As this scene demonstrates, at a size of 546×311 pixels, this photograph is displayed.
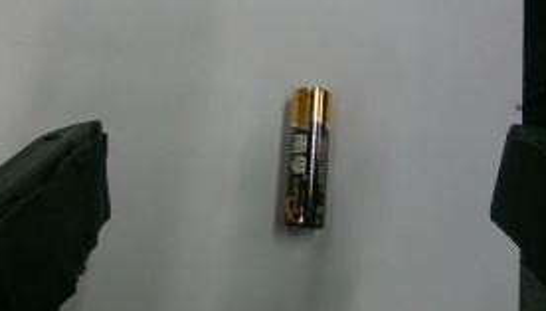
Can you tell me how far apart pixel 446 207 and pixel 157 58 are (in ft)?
0.404

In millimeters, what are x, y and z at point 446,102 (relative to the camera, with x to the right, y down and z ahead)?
(68, -21, 169)

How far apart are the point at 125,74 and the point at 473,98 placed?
0.136m

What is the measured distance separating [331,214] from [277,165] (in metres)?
0.027

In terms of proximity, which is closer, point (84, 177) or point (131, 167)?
point (84, 177)

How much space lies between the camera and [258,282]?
0.508ft

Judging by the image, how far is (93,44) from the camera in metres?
0.163

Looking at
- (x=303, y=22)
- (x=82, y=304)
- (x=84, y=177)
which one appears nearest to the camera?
(x=84, y=177)

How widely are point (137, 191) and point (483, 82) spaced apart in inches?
5.52

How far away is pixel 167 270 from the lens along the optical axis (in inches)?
6.03

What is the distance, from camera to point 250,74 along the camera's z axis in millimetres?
166

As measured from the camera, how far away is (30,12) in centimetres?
16.4

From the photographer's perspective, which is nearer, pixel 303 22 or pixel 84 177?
pixel 84 177

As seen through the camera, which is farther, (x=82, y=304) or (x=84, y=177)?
(x=82, y=304)

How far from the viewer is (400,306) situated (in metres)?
0.157

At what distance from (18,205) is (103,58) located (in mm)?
111

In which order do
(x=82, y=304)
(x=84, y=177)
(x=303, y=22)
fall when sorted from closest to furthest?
(x=84, y=177) → (x=82, y=304) → (x=303, y=22)

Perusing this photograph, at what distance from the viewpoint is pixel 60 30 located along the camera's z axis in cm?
16.3

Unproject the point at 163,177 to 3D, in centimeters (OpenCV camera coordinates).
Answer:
(-4.0, 0.8, 15.8)

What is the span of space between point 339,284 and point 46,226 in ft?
0.362

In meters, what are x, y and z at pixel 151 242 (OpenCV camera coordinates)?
(-0.043, 0.031, 0.154)

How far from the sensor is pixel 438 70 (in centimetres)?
17.1

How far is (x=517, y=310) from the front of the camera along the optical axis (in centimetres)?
15.9
